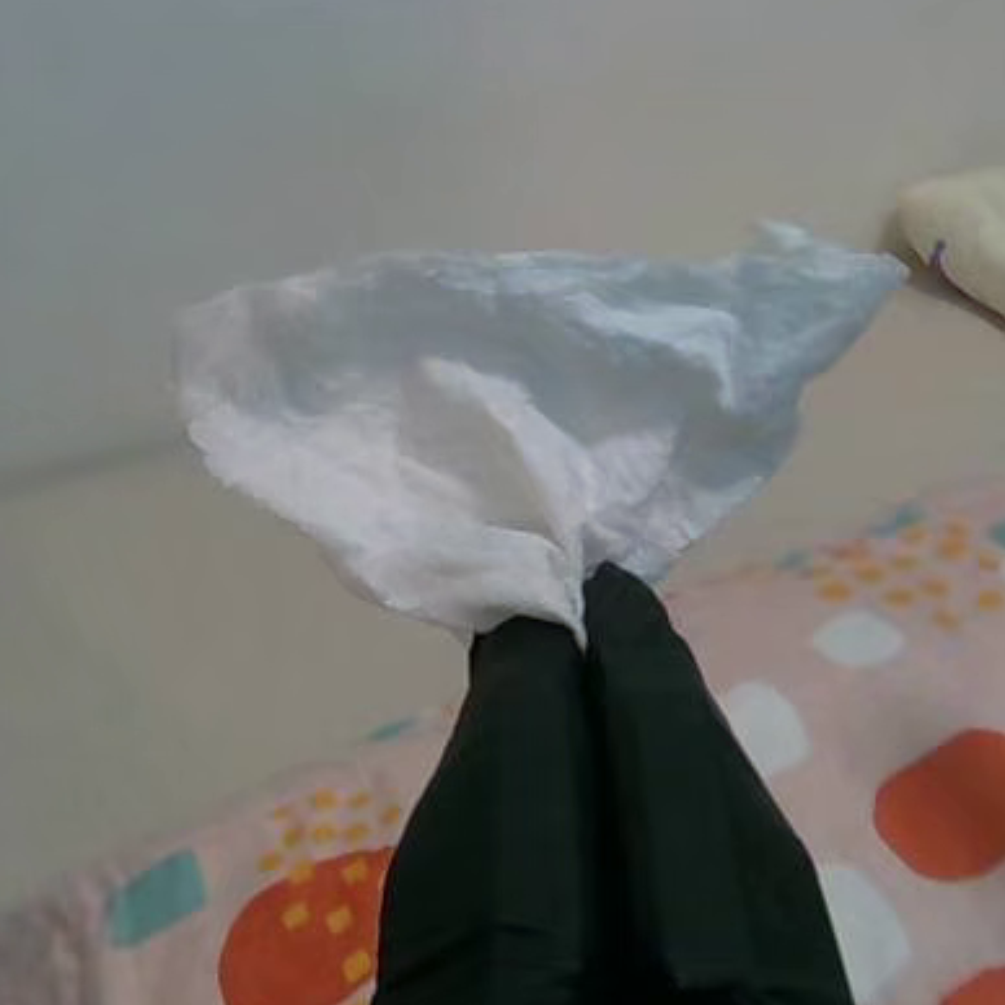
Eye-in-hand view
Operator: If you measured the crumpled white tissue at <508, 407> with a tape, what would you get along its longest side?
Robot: Tip to tip, the crumpled white tissue at <508, 407> measures about 7 centimeters.
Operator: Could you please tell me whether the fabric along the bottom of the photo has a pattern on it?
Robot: Yes, the fabric has a pattern on it.
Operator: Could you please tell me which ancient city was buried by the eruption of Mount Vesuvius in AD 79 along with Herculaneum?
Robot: Pompeii was buried by that eruption along with Herculaneum.
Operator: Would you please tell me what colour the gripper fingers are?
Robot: The gripper fingers are black.
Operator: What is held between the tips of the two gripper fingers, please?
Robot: A thin, crumpled white sheet
